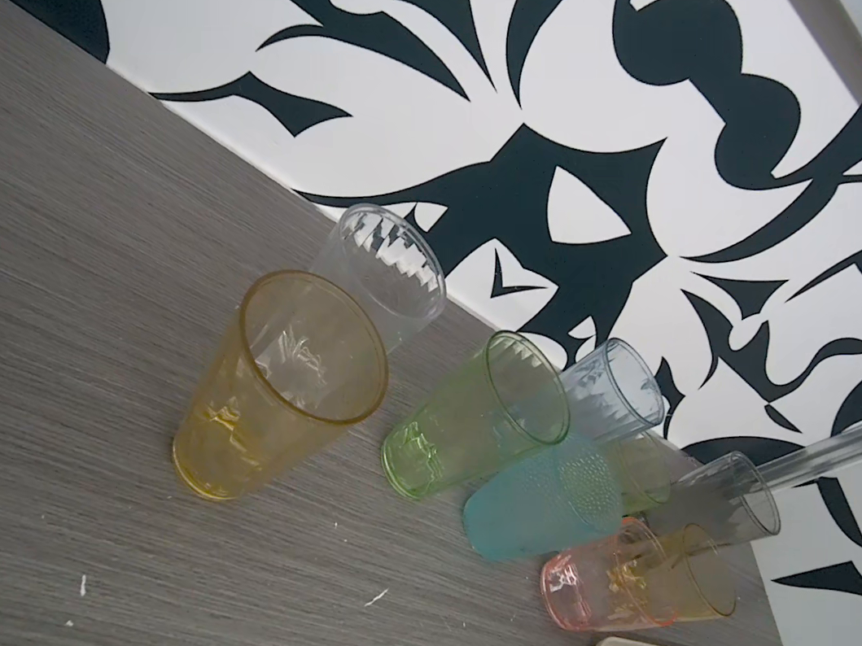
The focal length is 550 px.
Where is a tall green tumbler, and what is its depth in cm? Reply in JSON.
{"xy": [496, 412], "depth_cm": 34.7}
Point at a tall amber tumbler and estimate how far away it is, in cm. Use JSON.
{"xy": [263, 416], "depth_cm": 26.0}
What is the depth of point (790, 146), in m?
0.513
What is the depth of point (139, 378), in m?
0.354
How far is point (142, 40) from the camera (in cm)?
45.7
